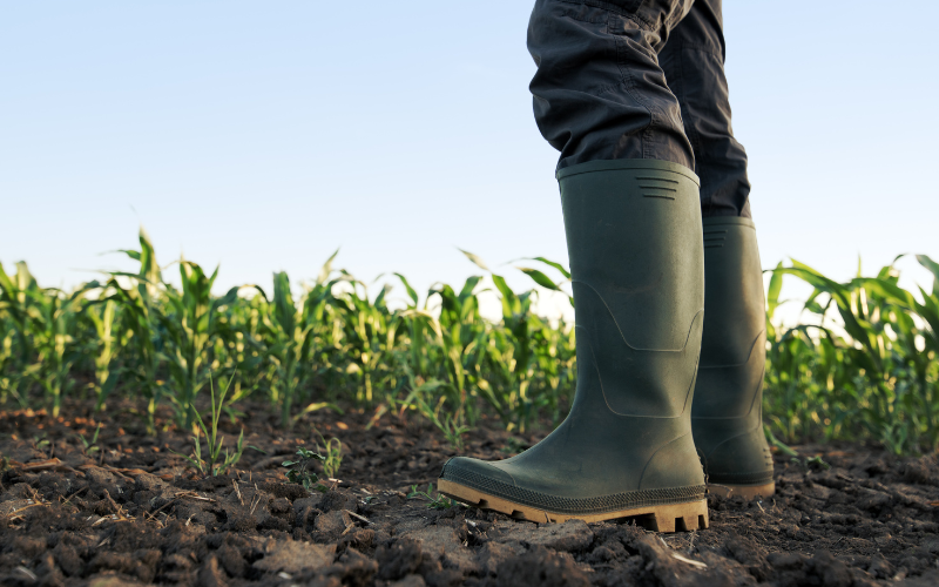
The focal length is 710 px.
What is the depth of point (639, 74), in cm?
78.8
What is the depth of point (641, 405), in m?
0.80
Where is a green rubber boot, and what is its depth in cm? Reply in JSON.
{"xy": [617, 361], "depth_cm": 78.9}
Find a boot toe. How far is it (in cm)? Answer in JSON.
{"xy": [474, 472], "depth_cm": 75.8}
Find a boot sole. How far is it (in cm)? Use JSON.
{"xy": [641, 514], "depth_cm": 79.9}
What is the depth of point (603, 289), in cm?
79.2
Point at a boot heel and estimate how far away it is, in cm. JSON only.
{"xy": [681, 517], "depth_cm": 80.4}
